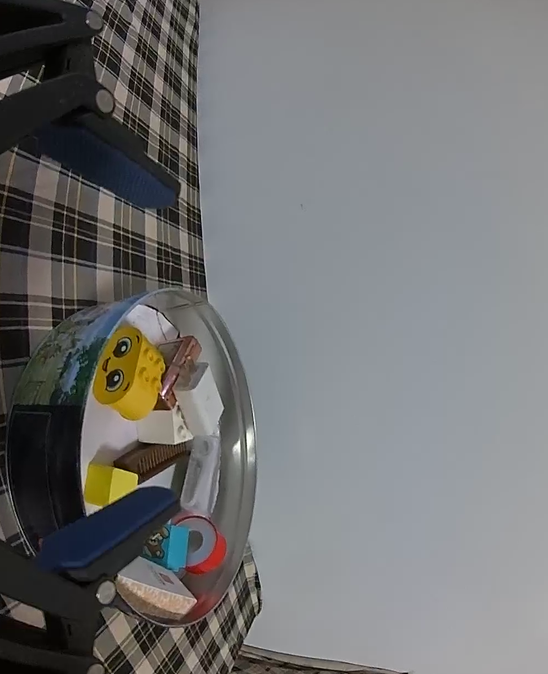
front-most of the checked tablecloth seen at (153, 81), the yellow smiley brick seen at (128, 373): the yellow smiley brick
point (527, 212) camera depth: 33.0 cm
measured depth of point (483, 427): 36.1 cm
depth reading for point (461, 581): 36.8 cm
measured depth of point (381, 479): 40.0 cm
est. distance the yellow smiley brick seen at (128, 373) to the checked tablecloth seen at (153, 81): 35.6 cm
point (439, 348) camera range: 37.5 cm
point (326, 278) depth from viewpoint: 40.8 cm
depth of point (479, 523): 36.2 cm
